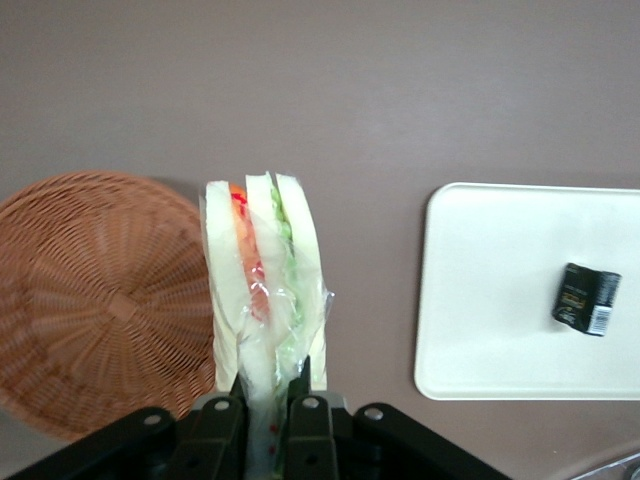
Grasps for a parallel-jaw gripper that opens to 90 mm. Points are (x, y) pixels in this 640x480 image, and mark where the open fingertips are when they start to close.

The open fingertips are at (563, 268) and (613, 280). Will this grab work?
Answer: Yes

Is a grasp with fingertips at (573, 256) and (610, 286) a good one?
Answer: Yes

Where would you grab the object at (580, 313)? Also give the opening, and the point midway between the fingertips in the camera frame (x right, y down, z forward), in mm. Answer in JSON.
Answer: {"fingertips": [[566, 330], [601, 264]], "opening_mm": 86, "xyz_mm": [306, 61, 451]}

